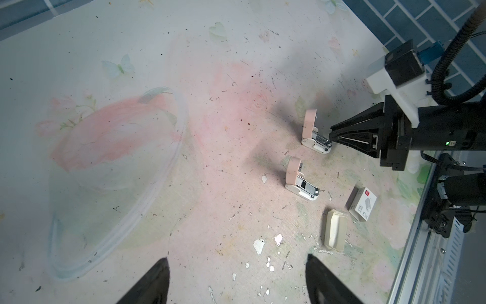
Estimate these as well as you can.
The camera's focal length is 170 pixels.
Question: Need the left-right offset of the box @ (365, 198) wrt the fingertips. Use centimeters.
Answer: right by 25.0

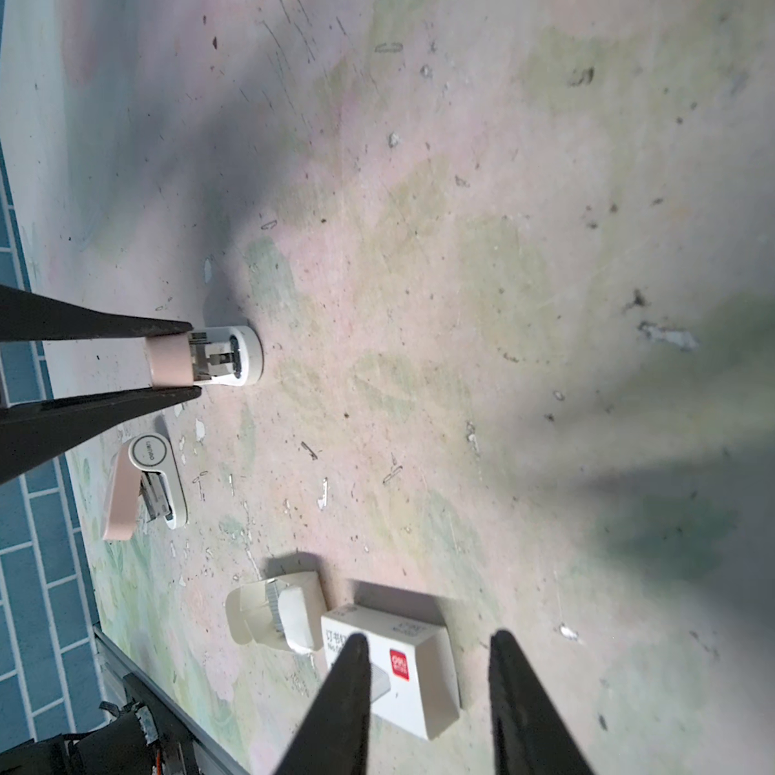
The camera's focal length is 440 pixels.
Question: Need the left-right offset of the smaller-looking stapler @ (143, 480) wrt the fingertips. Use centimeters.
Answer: left by 19.5

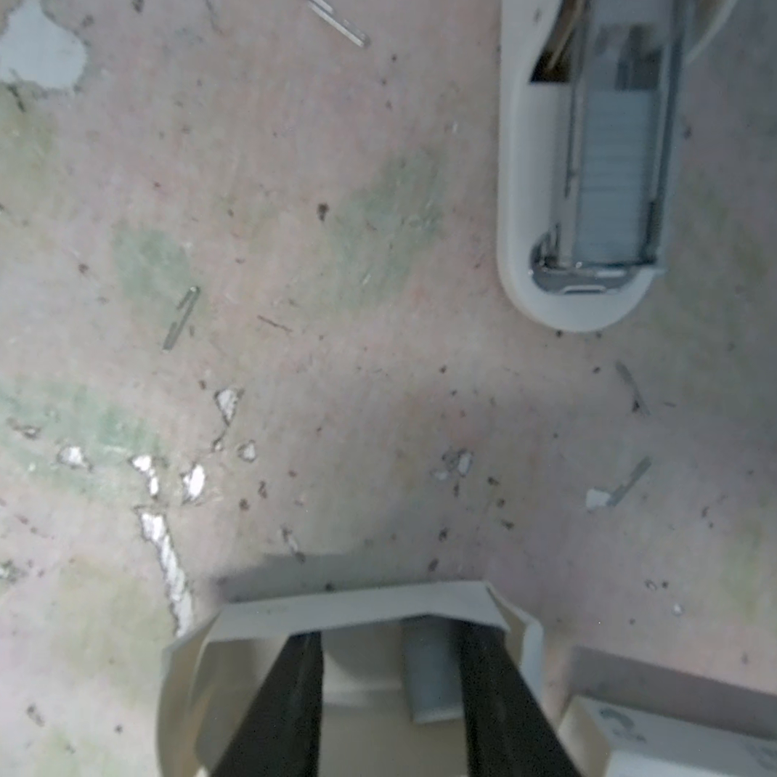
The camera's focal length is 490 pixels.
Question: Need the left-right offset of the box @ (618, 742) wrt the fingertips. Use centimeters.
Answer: right by 4.6

